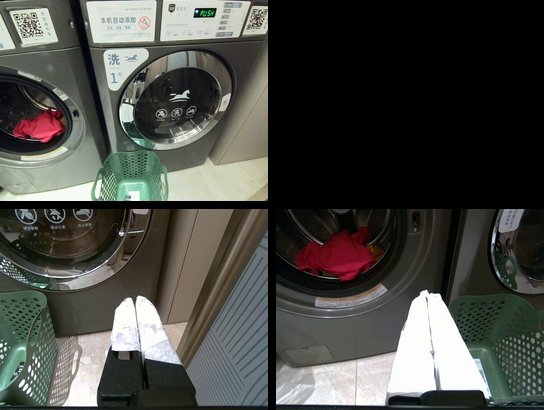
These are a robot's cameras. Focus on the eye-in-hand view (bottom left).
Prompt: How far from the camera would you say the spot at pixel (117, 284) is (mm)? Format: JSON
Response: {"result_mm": 684}

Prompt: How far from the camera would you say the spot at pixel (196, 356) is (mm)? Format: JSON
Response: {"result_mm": 474}

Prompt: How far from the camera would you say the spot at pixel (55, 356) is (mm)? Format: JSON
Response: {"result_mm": 738}

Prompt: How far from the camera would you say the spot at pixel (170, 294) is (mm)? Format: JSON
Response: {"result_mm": 777}

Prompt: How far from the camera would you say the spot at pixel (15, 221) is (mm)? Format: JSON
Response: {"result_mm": 456}

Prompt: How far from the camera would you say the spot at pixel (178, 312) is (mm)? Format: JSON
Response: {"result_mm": 869}

